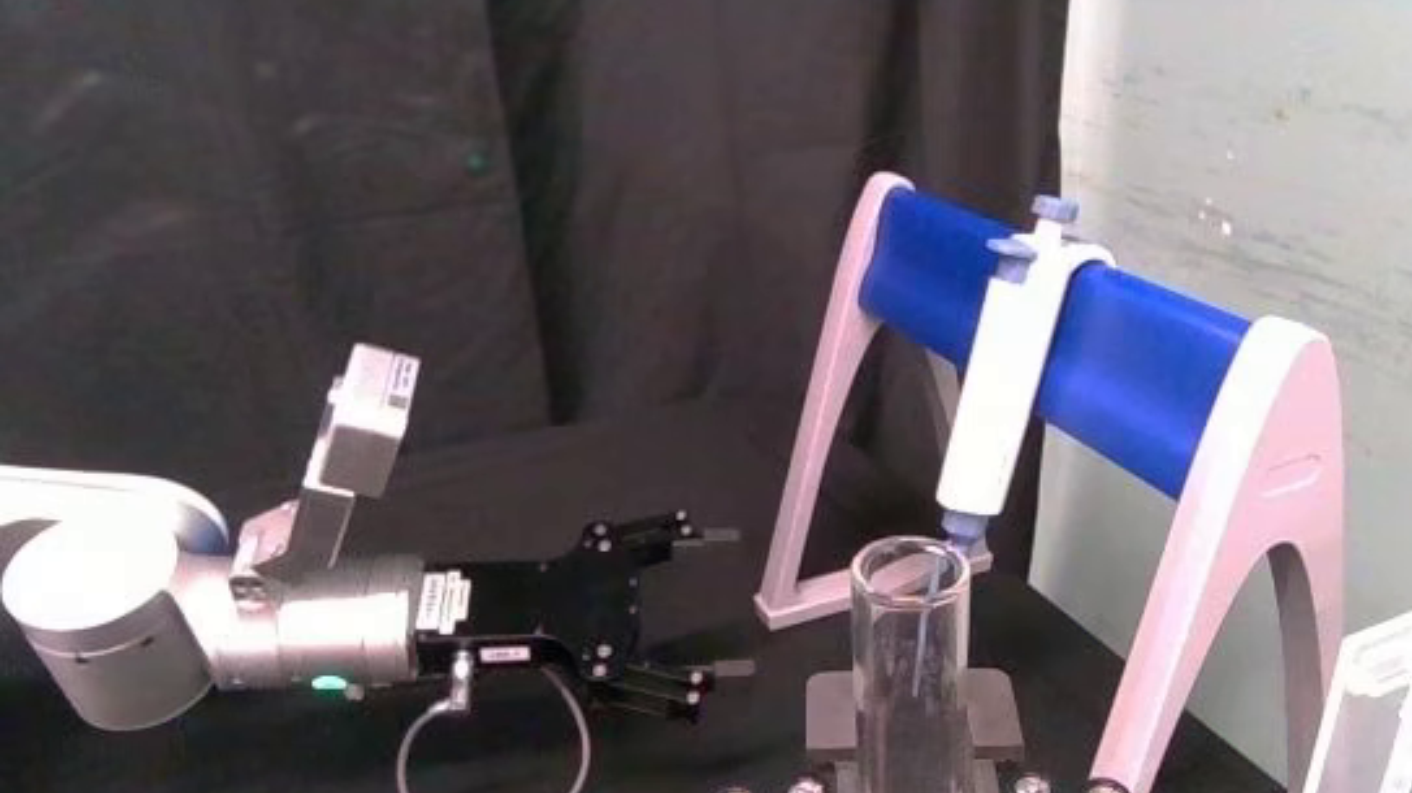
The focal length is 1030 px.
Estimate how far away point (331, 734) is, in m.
0.545
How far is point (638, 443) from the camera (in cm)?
86.6
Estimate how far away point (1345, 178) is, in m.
0.731
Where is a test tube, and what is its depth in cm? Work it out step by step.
Pixel: (911, 625)
Opposite edges: (859, 724), (966, 724)
Apparent size = 966 - 859 = 107 px
Physical size: about 1.5 cm
Distance = focal length * physical size / apparent size = 1030 * 1.5 / 107 = 14.4 cm
